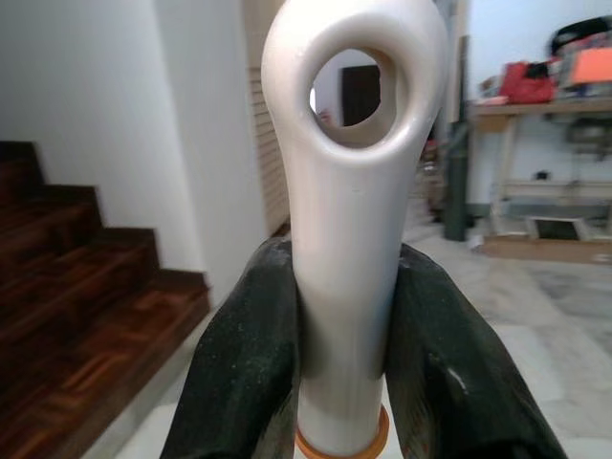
In camera coordinates, the spot at column 390, row 189 has a depth of 63 mm.
The camera is separated from the spot at column 435, row 87 by 61 mm.
From the viewpoint of this photo, the spot at column 350, row 261 is 67 mm away.
Measured from the camera, the spot at column 334, row 233 is 65 mm away.
From the lens, the spot at column 446, row 280 is about 74 mm away.
The Euclidean distance from the spot at column 419, row 298 to the spot at column 350, row 261 measures 15 mm.
The segment joining the spot at column 334, row 233 and the spot at column 446, row 280 has a length of 25 mm.
Looking through the camera, the spot at column 315, row 237 is about 67 mm away.
